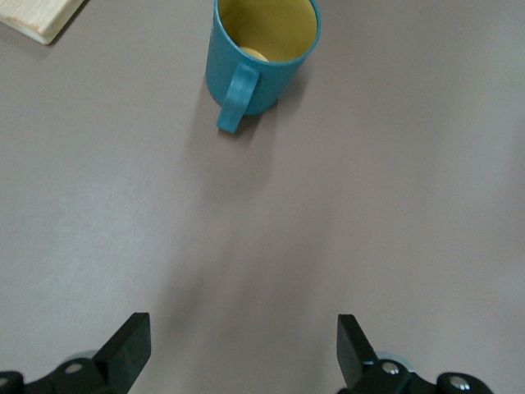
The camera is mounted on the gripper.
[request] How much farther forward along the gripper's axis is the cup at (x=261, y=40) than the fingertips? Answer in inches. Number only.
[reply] 6.4
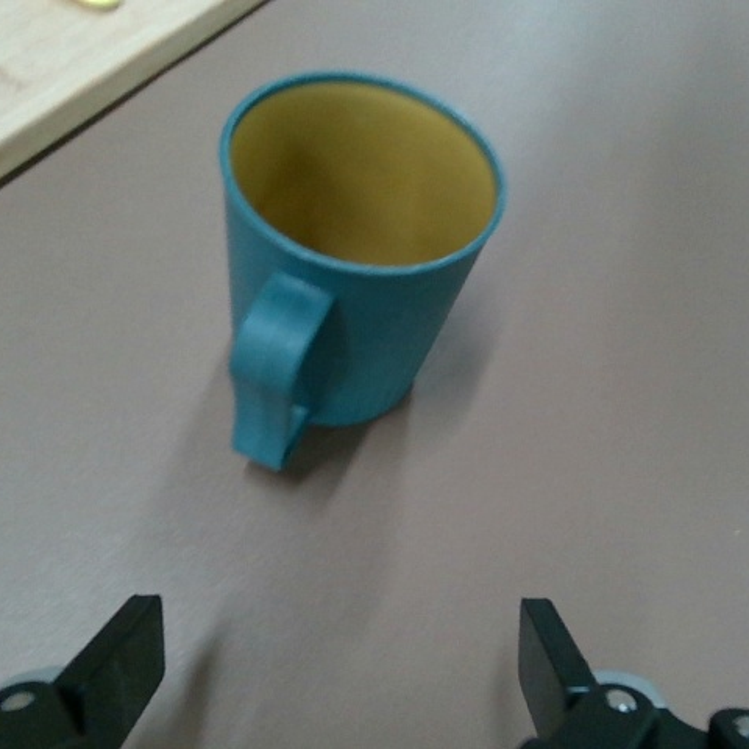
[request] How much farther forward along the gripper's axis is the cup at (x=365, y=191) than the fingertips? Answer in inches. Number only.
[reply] 2.7
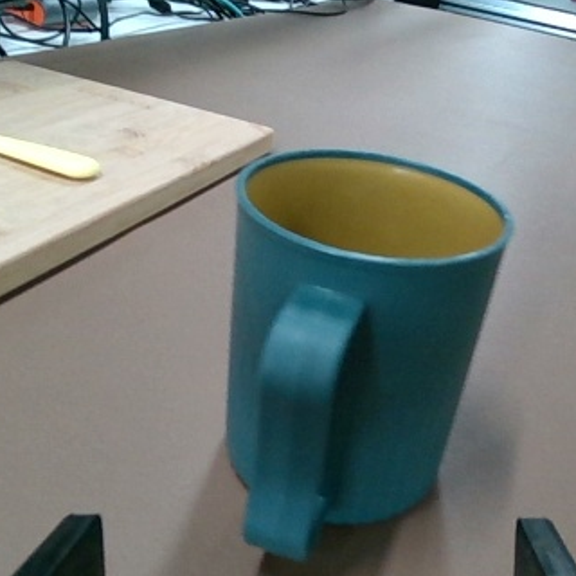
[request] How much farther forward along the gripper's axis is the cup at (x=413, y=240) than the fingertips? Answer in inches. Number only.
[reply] 3.4
